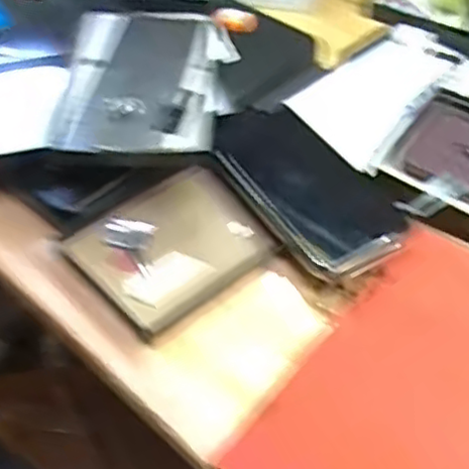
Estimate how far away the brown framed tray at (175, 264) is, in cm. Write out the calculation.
Endpoints: (102, 294), (238, 199)
True size ≈ 10.3 cm
Apparent size = √((238 − 102)² + (294 − 199)²) = 166 px
Focal length ≈ 700 px
Depth = focal length × true size / apparent size = 700 × 10.3 / 166 = 43.4 cm
